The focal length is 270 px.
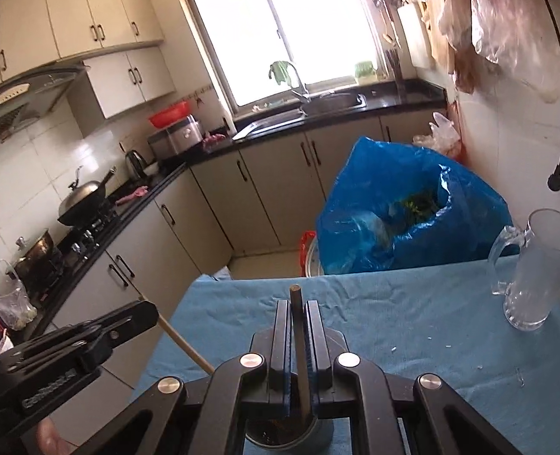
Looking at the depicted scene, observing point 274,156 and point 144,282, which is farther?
point 274,156

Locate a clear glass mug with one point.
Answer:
(538, 268)

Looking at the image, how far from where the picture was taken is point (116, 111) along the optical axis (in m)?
1.24

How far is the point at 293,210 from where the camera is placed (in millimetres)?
1520

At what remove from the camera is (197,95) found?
174.8 cm

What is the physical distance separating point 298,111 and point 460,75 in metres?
1.04

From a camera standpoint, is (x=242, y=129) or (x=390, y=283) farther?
(x=242, y=129)

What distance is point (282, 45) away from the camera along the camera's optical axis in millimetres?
1503

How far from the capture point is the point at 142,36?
127.6 cm

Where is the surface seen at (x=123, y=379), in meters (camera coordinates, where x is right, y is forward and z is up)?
(-0.686, 0.853, -0.641)

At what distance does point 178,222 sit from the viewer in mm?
1378

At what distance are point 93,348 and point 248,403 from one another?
3.33 inches

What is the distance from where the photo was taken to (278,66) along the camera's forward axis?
135.1 cm

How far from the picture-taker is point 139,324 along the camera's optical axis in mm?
145

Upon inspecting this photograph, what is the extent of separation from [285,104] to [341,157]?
69.1 centimetres

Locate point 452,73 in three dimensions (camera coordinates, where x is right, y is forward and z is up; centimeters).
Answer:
(49.9, 55.9, 46.7)

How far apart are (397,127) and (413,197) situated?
623 millimetres
